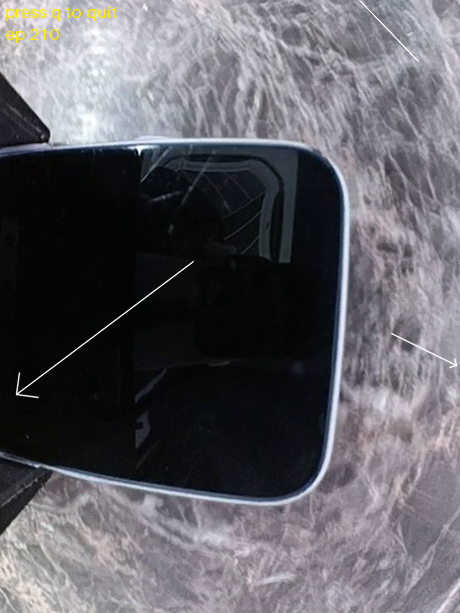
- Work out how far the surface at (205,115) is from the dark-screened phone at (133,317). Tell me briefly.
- Around 2.1in, point to point.
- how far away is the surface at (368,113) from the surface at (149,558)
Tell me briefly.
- Around 5.2in, point to point.
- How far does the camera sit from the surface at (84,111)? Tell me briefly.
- That's 3.7in.
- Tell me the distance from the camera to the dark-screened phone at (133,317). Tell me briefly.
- Close to 3.5in.
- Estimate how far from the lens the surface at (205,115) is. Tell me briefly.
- I'd say 3.6in.
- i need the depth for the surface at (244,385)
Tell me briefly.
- Close to 3.4in.
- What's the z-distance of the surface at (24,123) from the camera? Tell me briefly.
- Approximately 3.1in.
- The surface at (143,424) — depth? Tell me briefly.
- The depth is 3.5in.
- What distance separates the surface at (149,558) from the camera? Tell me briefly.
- Estimated at 3.7in.
